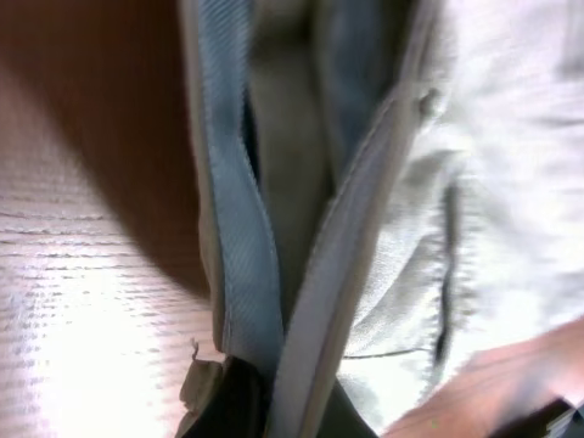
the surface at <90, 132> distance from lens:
4.8 in
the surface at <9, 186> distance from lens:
4.5 in
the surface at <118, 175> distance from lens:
5.2 in
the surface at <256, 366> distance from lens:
3.0 in
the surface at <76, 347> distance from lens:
5.7 in
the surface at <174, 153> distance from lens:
5.5 in
